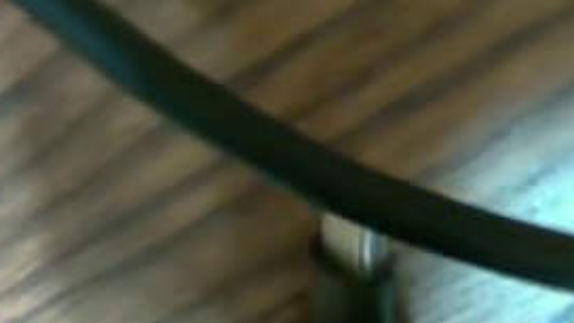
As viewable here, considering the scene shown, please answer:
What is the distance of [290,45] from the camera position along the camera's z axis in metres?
0.078

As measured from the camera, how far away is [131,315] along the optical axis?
10.1 cm

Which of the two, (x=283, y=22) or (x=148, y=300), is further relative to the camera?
(x=148, y=300)

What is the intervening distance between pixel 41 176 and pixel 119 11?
0.083 ft

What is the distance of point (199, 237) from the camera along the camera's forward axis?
9.2 cm

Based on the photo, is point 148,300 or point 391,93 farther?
point 148,300

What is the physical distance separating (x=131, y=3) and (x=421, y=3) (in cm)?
3.2

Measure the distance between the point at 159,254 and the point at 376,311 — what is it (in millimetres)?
30

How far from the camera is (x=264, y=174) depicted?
0.084 meters

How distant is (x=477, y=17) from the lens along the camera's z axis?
73 mm

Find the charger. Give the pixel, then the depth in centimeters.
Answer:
(349,283), 8.8 centimeters

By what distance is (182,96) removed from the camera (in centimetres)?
8.1

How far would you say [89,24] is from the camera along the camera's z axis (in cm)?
7.8

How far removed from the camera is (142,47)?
0.259ft

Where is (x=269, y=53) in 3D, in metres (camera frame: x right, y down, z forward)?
(-0.002, -0.012, 0.078)

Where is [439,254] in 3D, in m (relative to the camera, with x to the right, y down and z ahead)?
(0.020, 0.012, 0.086)

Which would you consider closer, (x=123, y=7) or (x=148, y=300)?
(x=123, y=7)
